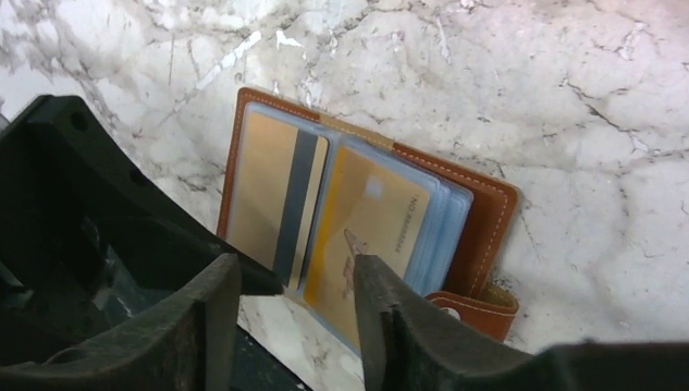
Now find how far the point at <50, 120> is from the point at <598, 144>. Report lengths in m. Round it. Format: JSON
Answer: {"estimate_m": 0.20}
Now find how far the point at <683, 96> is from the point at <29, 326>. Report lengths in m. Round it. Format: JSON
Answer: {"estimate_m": 0.22}
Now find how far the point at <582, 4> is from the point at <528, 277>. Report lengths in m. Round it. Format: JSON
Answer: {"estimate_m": 0.10}
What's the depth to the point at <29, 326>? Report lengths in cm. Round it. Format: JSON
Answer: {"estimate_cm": 14}
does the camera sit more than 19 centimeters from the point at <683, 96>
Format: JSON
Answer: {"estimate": false}
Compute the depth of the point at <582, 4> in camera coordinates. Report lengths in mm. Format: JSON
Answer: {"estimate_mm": 166}
